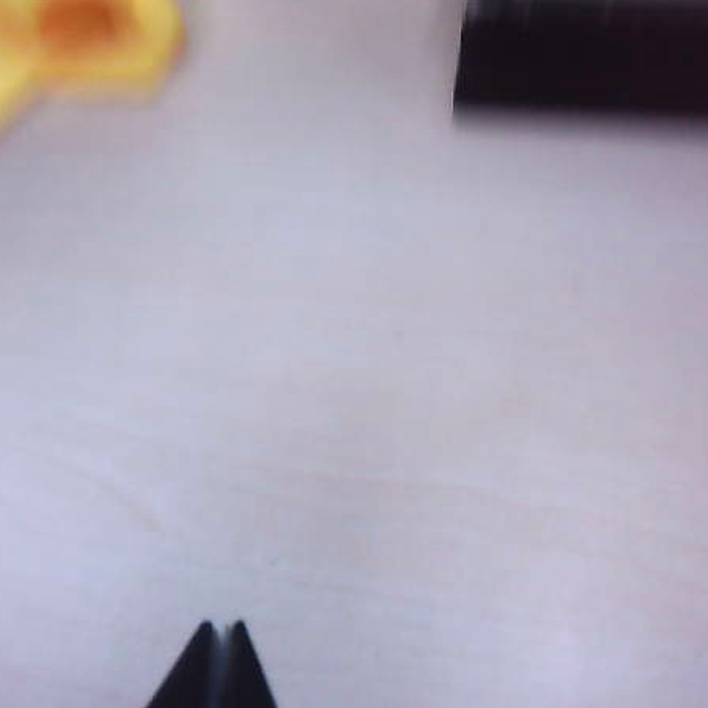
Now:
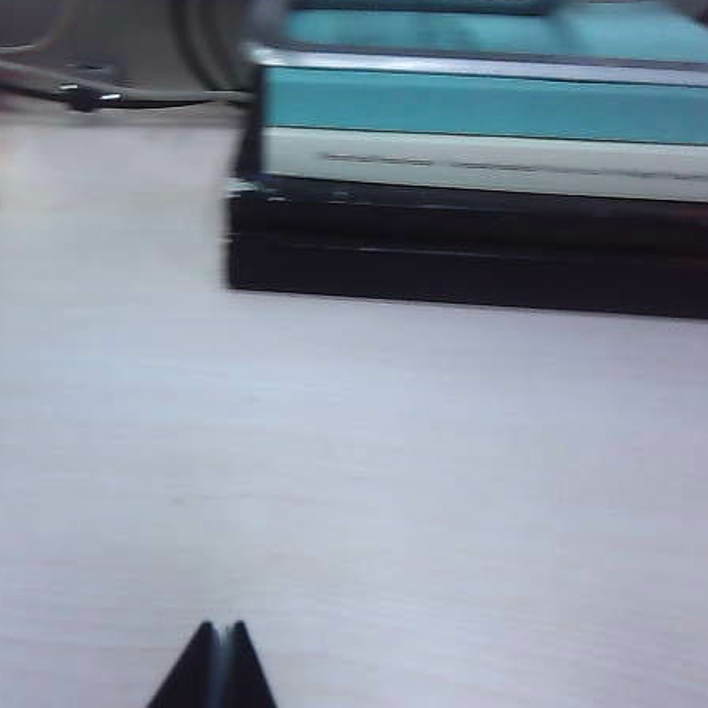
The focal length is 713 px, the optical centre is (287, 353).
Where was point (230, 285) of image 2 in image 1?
[456, 118]
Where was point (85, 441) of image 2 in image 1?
[303, 289]
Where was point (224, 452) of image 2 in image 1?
[456, 309]
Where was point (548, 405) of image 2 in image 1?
out of view
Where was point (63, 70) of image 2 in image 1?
out of view
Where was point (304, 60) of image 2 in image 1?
out of view
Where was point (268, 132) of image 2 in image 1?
out of view
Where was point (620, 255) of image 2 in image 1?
out of view
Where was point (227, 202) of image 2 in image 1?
[466, 14]
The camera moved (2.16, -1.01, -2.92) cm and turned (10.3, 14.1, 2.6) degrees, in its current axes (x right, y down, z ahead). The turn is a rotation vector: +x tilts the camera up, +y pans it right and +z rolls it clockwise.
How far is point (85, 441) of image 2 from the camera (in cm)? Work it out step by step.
Same point in image 1: (303, 289)
Lens distortion: small
Corrected for the turn = (303, 289) rotated by (-10.3, -14.1, -2.6) degrees = (124, 422)
Disparity in x = 124 - 85 = 39 px
Pixels from centre = 124 - 287 = -163 px
Depth = (focal length * move right - pixels from centre * move ahead) / disparity = (713 * 2.16 - (-163) * (-2.92)) / 39 = (1540.08 - 475.96) / 39 = 1064.12 / 39 = 27.3 cm
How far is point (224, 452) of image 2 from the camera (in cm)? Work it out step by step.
Same point in image 1: (456, 309)
Lens distortion: small
Corrected for the turn = (456, 309) rotated by (-10.3, -14.1, -2.6) degrees = (278, 434)
Disparity in x = 278 - 224 = 54 px
Pixels from centre = 278 - 287 = -9 px
Depth = (focal length * move right - pixels from centre * move ahead) / disparity = (713 * 2.16 - (-9) * (-2.92)) / 54 = (1540.08 - 26.28) / 54 = 1513.8 / 54 = 28.0 cm
